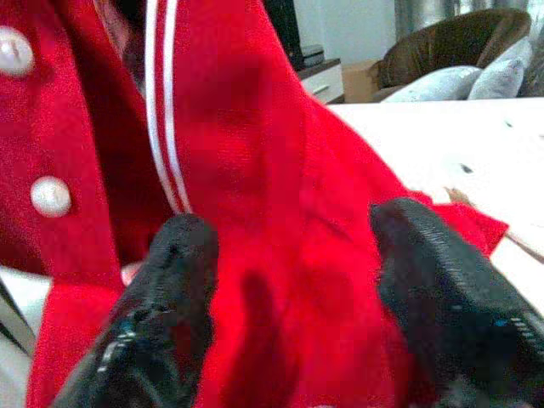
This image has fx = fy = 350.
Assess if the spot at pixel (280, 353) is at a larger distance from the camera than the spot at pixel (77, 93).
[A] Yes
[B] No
A
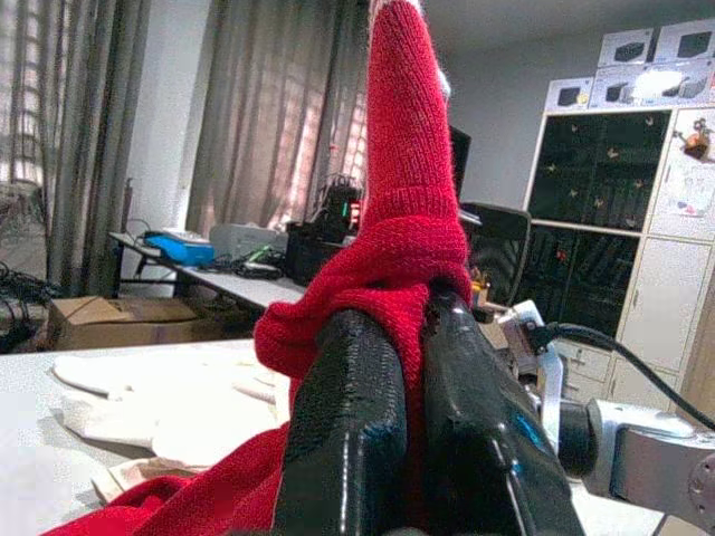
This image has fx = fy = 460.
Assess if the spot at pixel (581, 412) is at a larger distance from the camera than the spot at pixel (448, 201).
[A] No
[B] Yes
B
